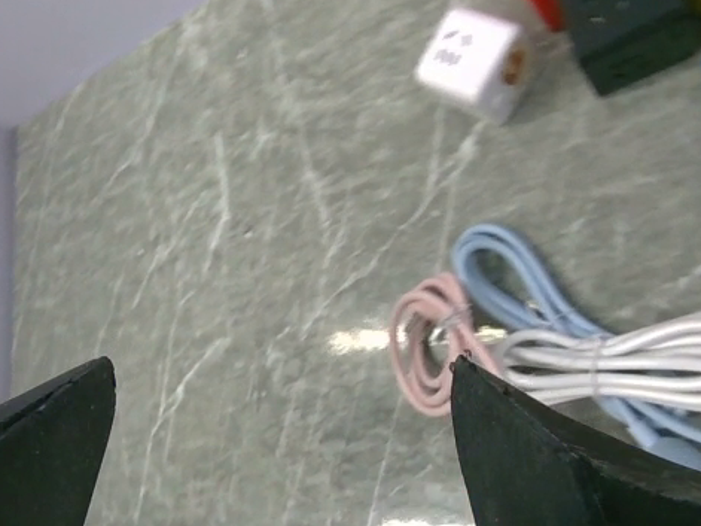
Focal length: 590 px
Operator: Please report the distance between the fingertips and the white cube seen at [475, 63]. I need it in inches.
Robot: Approximately 12.6 in.
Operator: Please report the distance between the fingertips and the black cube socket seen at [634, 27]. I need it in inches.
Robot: Approximately 12.6 in.
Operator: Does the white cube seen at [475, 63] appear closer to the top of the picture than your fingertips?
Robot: Yes.
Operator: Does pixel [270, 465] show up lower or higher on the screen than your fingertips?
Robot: Lower.
